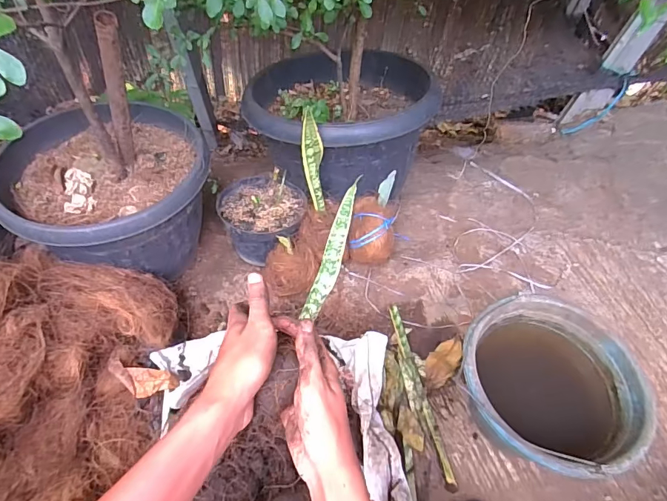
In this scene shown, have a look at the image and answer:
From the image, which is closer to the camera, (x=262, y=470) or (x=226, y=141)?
(x=262, y=470)

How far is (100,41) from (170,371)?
0.486 meters

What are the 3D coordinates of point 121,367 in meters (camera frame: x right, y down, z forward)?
(-0.331, 0.184, 0.654)

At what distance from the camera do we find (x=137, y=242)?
0.671 metres

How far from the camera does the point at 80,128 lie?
807mm

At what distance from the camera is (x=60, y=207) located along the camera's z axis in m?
0.694

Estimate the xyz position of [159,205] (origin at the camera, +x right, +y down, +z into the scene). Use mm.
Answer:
(-267, -69, 643)

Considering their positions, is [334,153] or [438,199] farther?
[438,199]

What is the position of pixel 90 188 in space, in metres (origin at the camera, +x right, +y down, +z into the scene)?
(-0.427, -0.109, 0.735)

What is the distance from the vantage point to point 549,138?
129.5 centimetres

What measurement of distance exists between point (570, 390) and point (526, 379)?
0.095 meters

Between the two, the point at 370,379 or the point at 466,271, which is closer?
the point at 370,379

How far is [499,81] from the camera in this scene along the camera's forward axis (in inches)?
51.17

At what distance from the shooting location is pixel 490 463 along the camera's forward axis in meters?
0.651

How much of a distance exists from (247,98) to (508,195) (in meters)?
0.676

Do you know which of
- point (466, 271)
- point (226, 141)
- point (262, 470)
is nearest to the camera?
point (262, 470)

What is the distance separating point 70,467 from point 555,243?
0.992 metres

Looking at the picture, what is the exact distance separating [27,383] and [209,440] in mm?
391

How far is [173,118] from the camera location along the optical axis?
2.595 feet

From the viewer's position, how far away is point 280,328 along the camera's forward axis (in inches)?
16.00

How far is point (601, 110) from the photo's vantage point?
1.248 metres

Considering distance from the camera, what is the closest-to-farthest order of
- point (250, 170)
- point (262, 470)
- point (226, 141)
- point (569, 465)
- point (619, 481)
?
point (569, 465) < point (262, 470) < point (619, 481) < point (250, 170) < point (226, 141)

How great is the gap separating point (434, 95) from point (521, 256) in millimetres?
401
